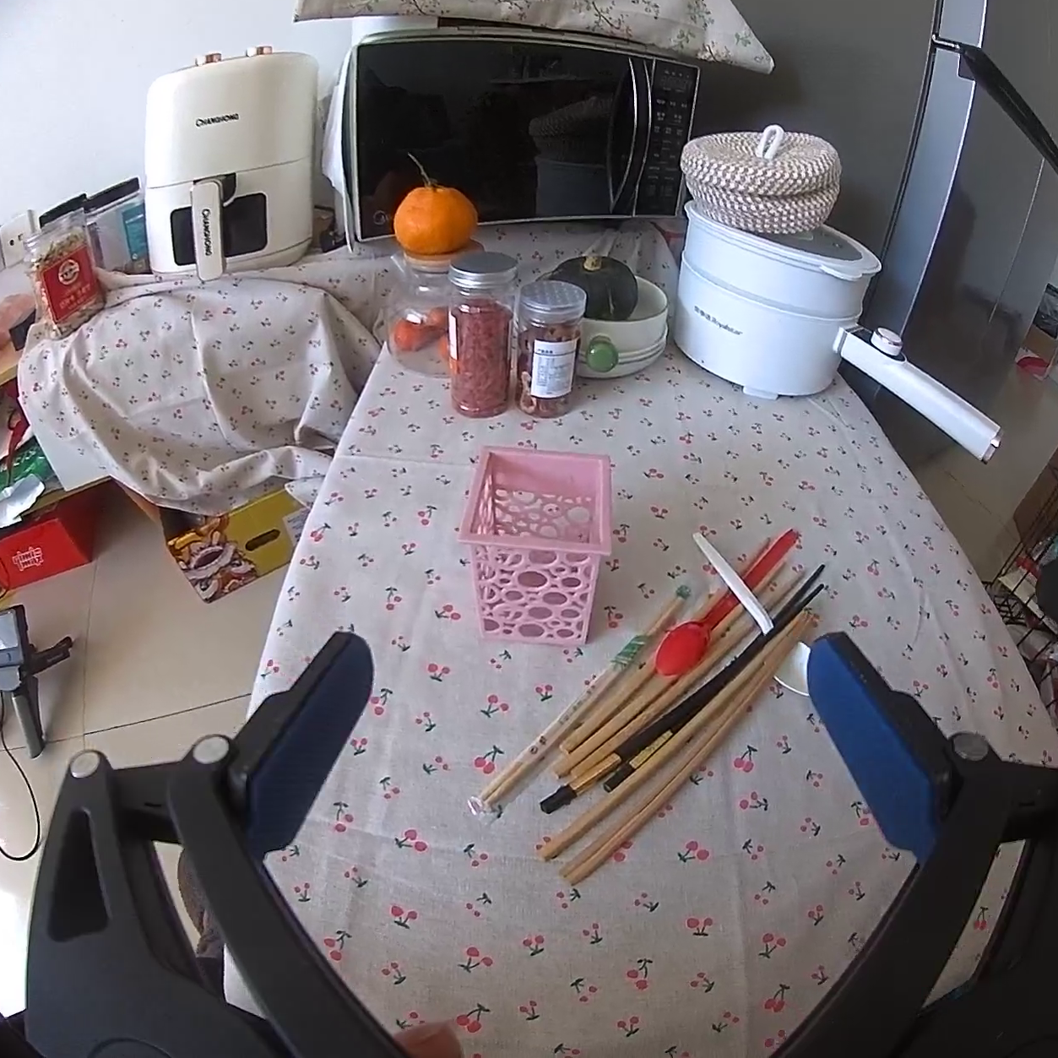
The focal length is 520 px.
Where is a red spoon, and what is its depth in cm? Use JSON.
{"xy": [683, 644], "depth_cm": 31.8}
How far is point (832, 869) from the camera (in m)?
0.21
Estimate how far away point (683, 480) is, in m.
0.45
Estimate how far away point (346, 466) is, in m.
0.42
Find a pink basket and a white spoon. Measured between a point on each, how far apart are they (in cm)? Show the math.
Pink basket: pixel (537, 511), depth ≈ 33.3 cm
White spoon: pixel (790, 675), depth ≈ 31.5 cm
Gap in the image plane ≈ 20.2 cm
Depth gap = 33.3 - 31.5 = 1.8 cm
Total distance = sqrt(gap in the image plane^2 + depth gap^2) = sqrt(20.2^2 + 1.8^2) = 20.3 cm
